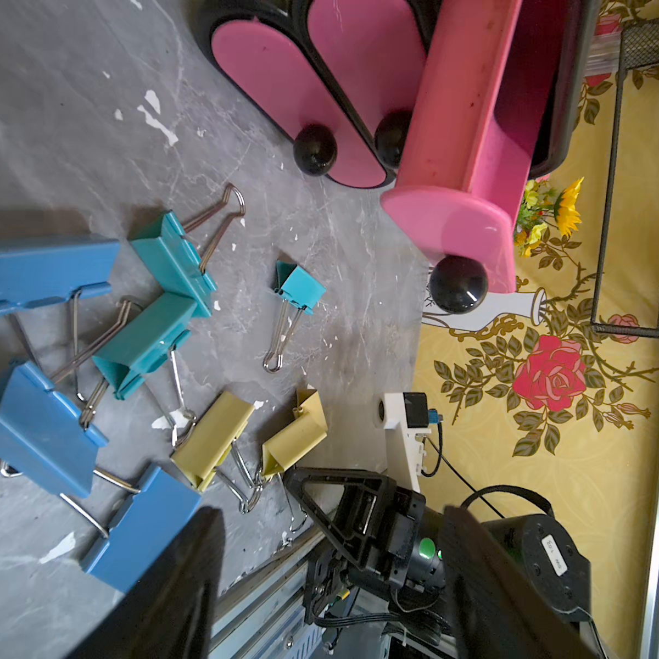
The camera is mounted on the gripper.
the yellow clip at (201, 454) grasp width (cm): 2.6
the black knob at (314, 143) real width (cm): 2.9
the yellow clip at (201, 454) camera distance (cm): 21.8
